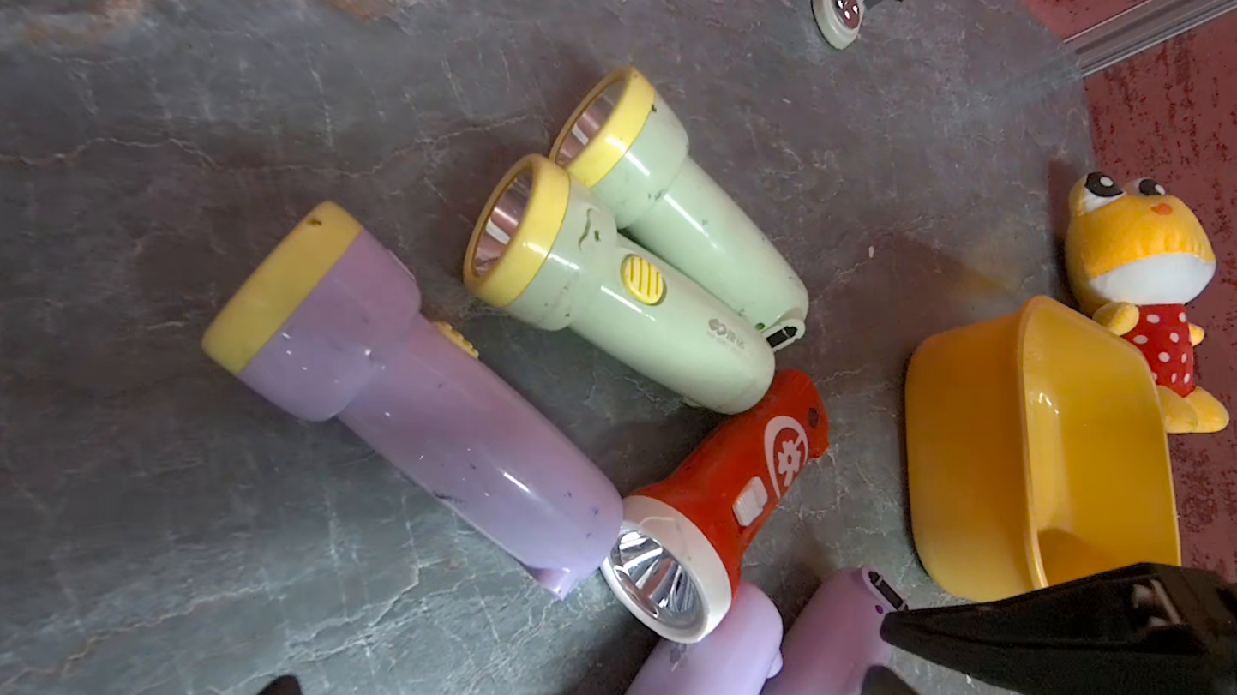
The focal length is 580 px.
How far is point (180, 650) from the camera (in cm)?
14.1
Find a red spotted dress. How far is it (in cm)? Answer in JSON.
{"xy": [1156, 336], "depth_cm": 47.0}
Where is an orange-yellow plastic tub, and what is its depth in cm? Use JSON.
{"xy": [1065, 457], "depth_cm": 44.1}
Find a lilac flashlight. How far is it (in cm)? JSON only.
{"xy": [322, 336], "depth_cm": 12.9}
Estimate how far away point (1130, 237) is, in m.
0.463
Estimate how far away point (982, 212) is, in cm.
43.9
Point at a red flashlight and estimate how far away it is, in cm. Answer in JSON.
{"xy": [693, 521], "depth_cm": 18.2}
